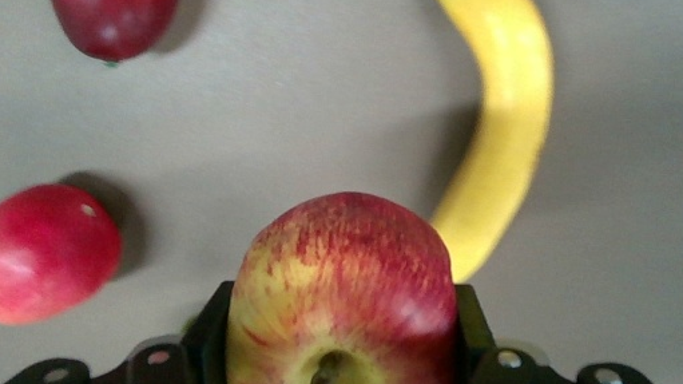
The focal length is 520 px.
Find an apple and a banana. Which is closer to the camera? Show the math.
Apple: at (342, 309), depth: about 12.4 cm
Banana: at (497, 18), depth: about 25.7 cm
Compare the depths: 12.4 < 25.7
Closer to the camera: apple
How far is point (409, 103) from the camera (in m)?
0.304
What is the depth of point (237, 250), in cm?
33.1
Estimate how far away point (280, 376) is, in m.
0.126
